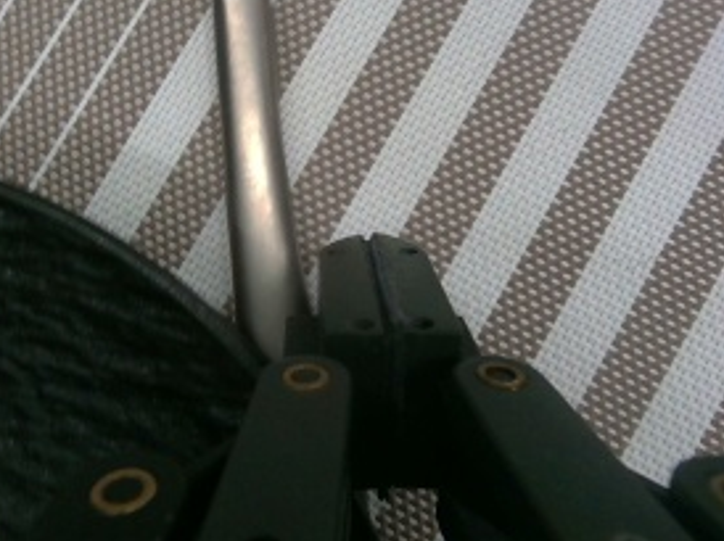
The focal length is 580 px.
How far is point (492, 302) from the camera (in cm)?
11.0
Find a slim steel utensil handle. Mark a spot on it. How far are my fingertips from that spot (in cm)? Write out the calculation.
Where the fingertips would meet: pixel (358, 283), depth ≈ 11.2 cm
Slim steel utensil handle: pixel (270, 291), depth ≈ 9.7 cm
Forward = object depth − fingertip depth = 9.7 − 11.2 = -1.5 cm
Right of the fingertips ≈ -1.6 cm
Down from the fingertips ≈ 0.0 cm
Total distance = √(forward² + right² + down²) = √((-1.5)² + (-1.6)² + 0.0²) = 2.2 cm
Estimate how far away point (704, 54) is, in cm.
11.2
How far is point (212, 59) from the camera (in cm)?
11.6
